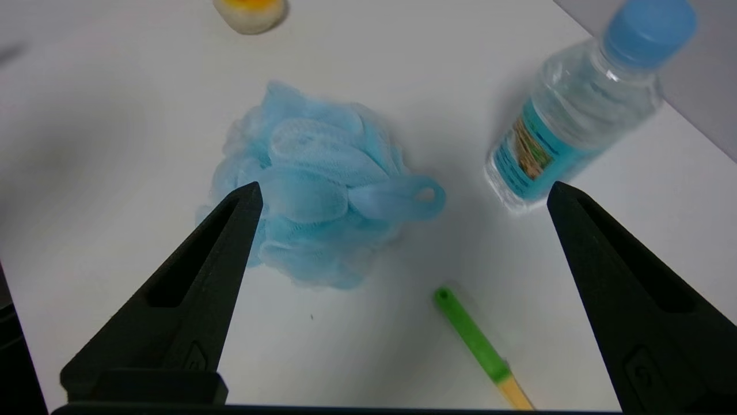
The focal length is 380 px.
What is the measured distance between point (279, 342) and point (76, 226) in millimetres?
196

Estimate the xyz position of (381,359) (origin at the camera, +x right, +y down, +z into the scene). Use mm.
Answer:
(8, 113, 288)

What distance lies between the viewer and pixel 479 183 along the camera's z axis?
353mm

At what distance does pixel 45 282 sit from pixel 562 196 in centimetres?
36.3

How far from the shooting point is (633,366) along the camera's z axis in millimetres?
81

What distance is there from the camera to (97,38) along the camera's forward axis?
385mm

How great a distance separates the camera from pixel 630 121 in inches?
8.48

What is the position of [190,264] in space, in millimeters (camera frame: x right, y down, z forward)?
(-44, 13, 91)

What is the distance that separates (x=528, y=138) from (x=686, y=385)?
0.223 meters

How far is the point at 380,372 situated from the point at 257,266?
130 mm

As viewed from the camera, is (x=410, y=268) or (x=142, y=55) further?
(x=142, y=55)

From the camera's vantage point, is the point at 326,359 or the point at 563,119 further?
the point at 326,359

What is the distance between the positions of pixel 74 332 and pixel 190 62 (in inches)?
10.59

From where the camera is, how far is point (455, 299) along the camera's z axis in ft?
0.995

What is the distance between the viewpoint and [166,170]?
1.099ft

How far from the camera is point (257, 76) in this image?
385 mm

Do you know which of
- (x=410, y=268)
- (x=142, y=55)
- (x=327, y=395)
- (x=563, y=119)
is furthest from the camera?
(x=142, y=55)

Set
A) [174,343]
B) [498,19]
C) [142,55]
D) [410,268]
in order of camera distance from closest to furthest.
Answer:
[174,343] → [410,268] → [142,55] → [498,19]

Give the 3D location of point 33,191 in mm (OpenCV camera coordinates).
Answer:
(-288, -18, 317)

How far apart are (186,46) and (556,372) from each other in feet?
1.518

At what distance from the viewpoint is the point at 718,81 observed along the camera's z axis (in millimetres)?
347

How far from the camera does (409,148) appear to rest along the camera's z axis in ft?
1.192
